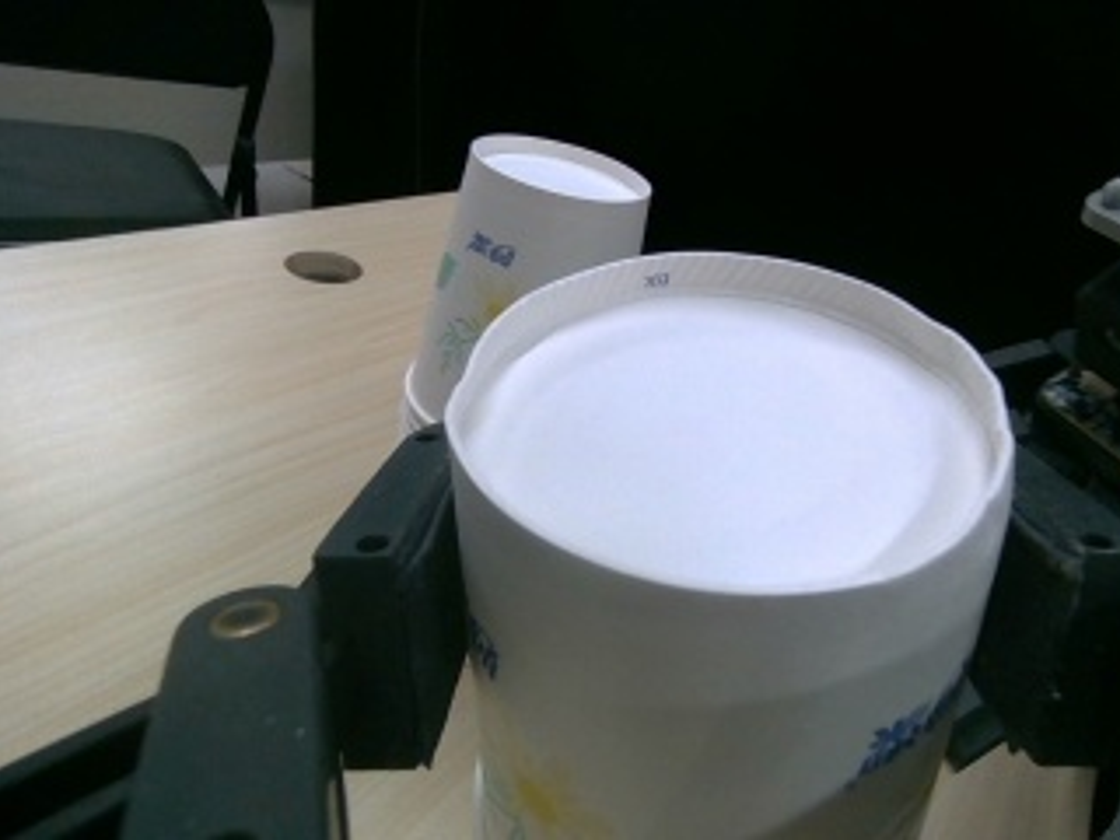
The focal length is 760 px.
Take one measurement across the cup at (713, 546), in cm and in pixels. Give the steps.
Real size ≈ 5.0 cm
Edge pixels: (463, 546), (999, 546)
Size in the image = 999 - 463 = 536 px
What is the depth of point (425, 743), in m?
0.08
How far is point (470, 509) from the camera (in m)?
0.07
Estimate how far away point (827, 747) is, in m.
0.07
